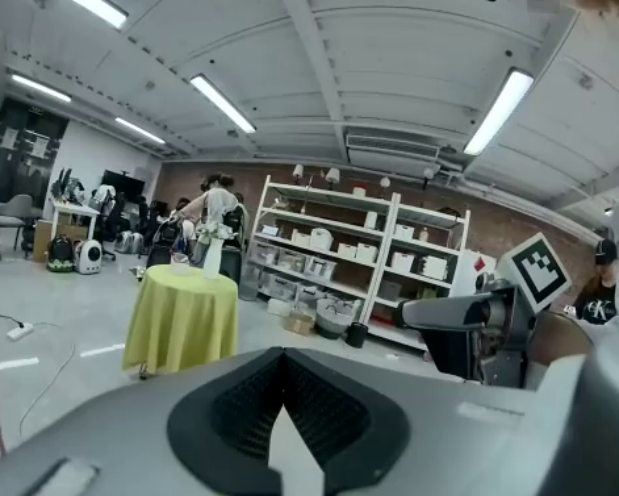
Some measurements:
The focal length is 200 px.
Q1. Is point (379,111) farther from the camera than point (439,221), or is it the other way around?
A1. point (439,221)

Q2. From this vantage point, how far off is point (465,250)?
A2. 2.27 m

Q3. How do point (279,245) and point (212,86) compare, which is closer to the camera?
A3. point (212,86)

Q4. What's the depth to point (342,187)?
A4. 3.36 m

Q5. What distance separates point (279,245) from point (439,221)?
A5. 2.40 m

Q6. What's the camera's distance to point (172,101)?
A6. 2.44 m

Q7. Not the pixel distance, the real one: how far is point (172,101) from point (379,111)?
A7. 3.22 m

